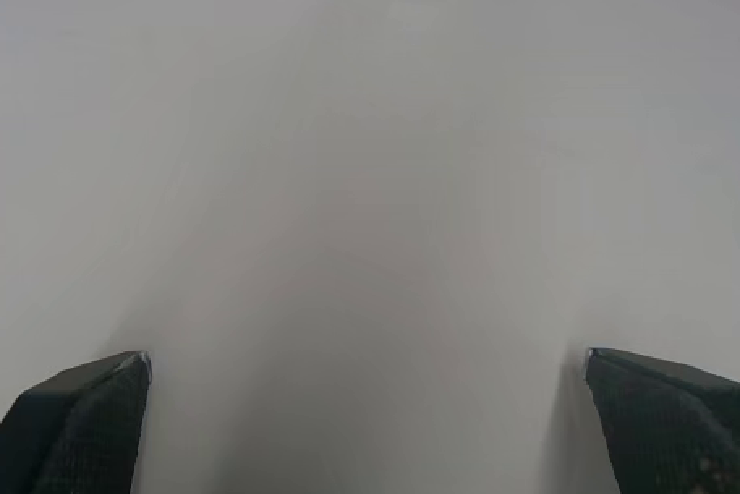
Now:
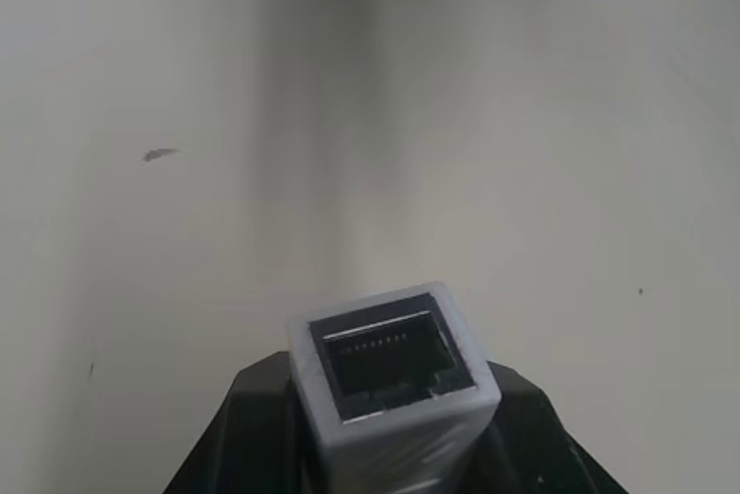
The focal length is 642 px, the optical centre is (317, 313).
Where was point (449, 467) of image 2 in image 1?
on the gripper
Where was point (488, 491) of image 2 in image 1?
on the gripper
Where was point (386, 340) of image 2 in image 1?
out of view
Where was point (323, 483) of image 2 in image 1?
on the gripper
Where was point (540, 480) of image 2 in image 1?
on the gripper
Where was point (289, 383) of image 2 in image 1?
on the gripper
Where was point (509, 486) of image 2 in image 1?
on the gripper
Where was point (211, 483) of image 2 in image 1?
on the gripper
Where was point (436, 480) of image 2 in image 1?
on the gripper
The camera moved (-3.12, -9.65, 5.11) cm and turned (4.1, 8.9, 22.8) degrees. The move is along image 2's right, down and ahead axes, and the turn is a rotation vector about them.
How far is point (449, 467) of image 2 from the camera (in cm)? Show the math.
In image 1: it moves with the camera, so can't triangulate
Depth by eye: about 8.0 cm
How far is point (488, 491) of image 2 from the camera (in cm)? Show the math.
In image 1: it moves with the camera, so can't triangulate
Depth by eye: about 7.2 cm
